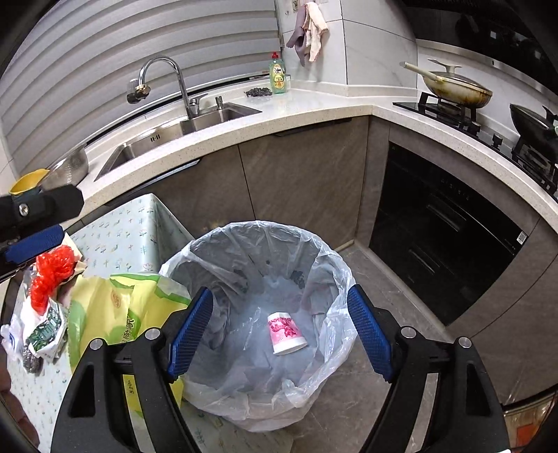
> What's the distance from my viewpoint to the yellow-green plastic package at [115, 314] (cm)? Not visible? Then just say 'skip'.
12.7 cm.
> Distance, point [276, 226] to the oven at [439, 244] (cm)? Not visible? Then just say 'skip'.
Around 68.6 cm.
> Give a pixel on a pink-and-white paper cup, and its distance along the optical axis in cm. Not visible? Then just say 'skip'.
[286, 333], 40.8 cm
> Find the bin. Give the pixel, then the depth in cm. Not visible? Then just say 'skip'.
[195, 247], 29.0 cm
> depth of point [370, 256] relative to point [108, 282], how much more
I need it in cm.
That's about 94.8 cm.
